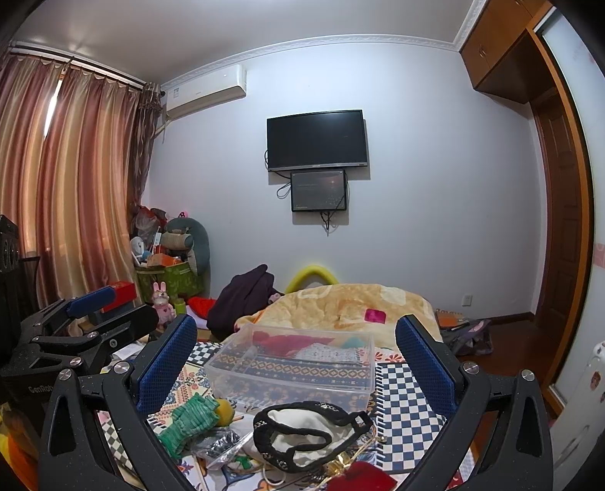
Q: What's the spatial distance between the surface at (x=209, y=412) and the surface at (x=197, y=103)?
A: 232.2 cm
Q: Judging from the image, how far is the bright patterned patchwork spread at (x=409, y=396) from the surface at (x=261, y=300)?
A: 85.9 cm
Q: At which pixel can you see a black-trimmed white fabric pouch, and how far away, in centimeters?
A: (x=302, y=433), 20.3 cm
